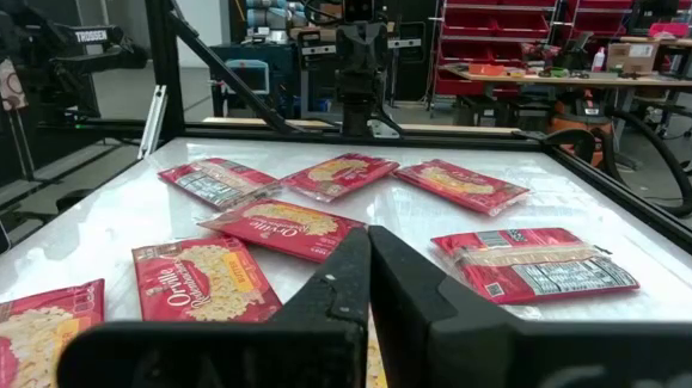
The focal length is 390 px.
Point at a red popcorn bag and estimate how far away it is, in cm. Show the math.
Pixel: (201, 281)
Opposite edges: (138, 279), (265, 279)
Apparent size = 265 - 138 = 127 px
Real size: about 10.8 cm
Distance = focal length * real size / apparent size = 390 * 10.8 / 127 = 33.2 cm
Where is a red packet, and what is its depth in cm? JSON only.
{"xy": [302, 232], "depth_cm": 40.8}
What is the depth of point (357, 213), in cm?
48.4
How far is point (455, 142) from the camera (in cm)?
72.2
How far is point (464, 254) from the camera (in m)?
0.375
